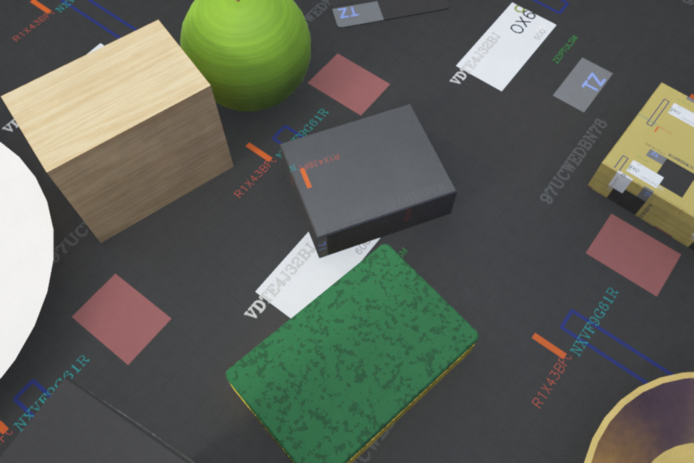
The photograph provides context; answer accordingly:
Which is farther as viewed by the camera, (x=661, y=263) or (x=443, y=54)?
(x=443, y=54)

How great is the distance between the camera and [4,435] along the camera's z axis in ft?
1.113

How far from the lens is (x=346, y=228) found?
0.365 m

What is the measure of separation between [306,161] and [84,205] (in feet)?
0.418

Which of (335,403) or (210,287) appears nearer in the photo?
(335,403)

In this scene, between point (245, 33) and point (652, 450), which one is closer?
point (652, 450)

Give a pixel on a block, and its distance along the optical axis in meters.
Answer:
[123,129], 0.332 meters

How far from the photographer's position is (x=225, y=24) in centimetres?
37.4

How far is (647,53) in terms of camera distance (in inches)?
18.10

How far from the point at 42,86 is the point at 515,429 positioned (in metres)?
0.311

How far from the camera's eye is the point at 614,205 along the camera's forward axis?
0.403 meters

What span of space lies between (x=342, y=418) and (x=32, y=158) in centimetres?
26.6

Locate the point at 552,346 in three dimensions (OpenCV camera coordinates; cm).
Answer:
(11.5, 6.5, 36.1)

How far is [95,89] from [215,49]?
72 mm

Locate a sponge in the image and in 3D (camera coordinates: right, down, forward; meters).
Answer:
[352,361], at (0.003, 0.067, 0.331)

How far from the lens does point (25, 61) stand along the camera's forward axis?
457mm

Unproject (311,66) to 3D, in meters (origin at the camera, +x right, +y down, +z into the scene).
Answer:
(-0.025, -0.116, 0.454)

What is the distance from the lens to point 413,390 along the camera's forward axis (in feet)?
1.064

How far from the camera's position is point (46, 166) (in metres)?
0.322
